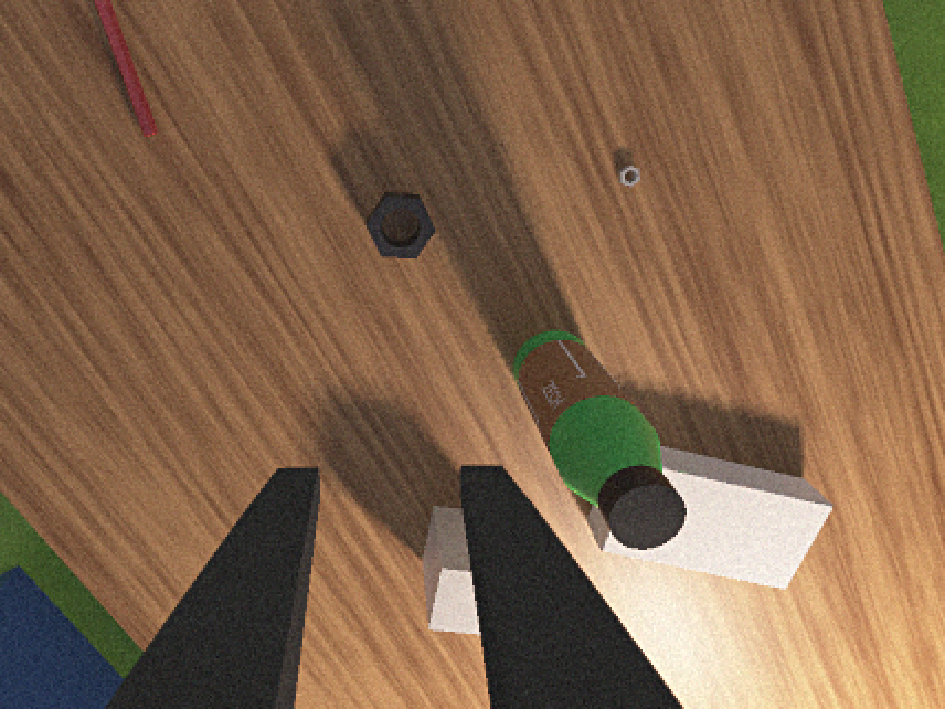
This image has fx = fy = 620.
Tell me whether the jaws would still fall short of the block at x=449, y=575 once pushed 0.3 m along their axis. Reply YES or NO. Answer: NO
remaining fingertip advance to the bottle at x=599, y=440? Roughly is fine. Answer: 0.12 m
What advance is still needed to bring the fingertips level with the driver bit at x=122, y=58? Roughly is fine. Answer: 0.24 m
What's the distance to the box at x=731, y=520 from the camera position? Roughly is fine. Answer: 0.38 m
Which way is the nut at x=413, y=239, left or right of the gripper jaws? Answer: right
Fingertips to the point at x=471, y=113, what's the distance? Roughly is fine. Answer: 0.25 m
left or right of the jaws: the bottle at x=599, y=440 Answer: right
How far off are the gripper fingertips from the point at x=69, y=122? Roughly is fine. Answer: 0.29 m
